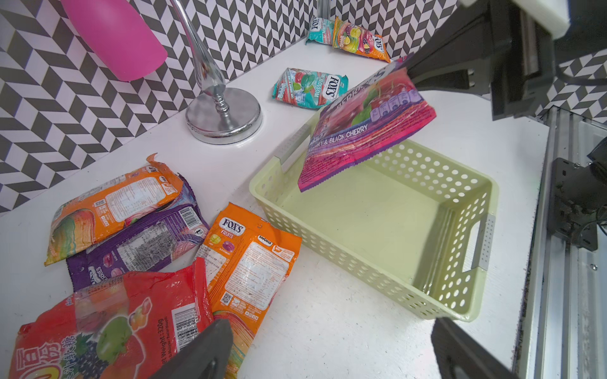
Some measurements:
Input: Across the image, toward the red bag located at (131, 312), which way does the basket located at (361, 262) need to go? Left or right?
Output: left
Input: The gripper stays where it is. In which sideways direction in the picture should the pink-purple cherry bag located at (365, 124) be moved to line up with it?
Output: left
Input: Would moving the gripper ahead by 40 cm carry its fingertips past the pink-purple cherry bag located at (365, 124)? Write 1 for yes and 0 for no.
Output: 1
Input: The pink-purple cherry bag located at (365, 124) doesn't move. Which direction in the frame, up or down, does the basket located at (361, 262) have to travel to reach it?
Output: up
Input: If the gripper travels 20 cm the way it's pointing, do its fingertips stop short of the point level with the red bag located at (131, 312)? Write 1 for yes and 0 for no.
Output: 0
